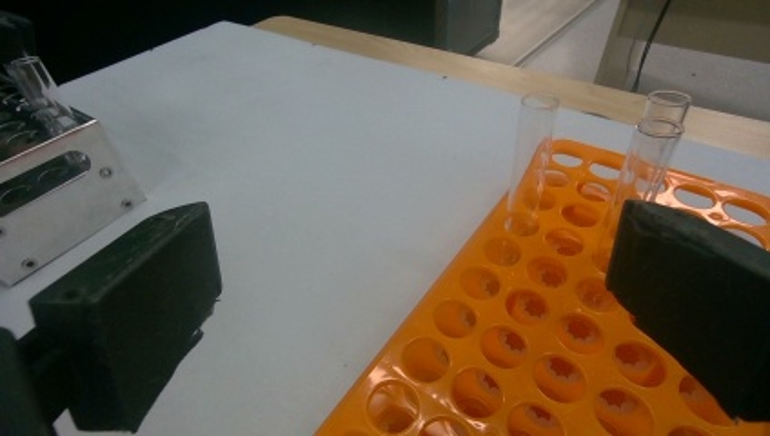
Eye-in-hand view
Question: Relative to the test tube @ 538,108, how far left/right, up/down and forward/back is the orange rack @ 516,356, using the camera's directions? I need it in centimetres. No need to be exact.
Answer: left by 1 cm, down by 10 cm, back by 0 cm

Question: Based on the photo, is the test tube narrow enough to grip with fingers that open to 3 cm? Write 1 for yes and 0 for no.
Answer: 1

